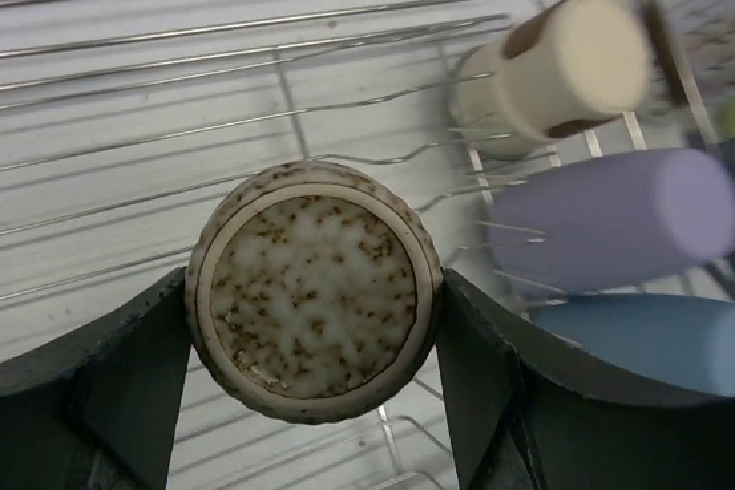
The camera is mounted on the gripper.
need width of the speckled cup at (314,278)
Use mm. 62 mm.
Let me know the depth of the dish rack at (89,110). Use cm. 29 cm.
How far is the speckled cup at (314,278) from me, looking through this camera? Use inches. 5 in.
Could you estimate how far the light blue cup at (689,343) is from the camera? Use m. 0.23 m.
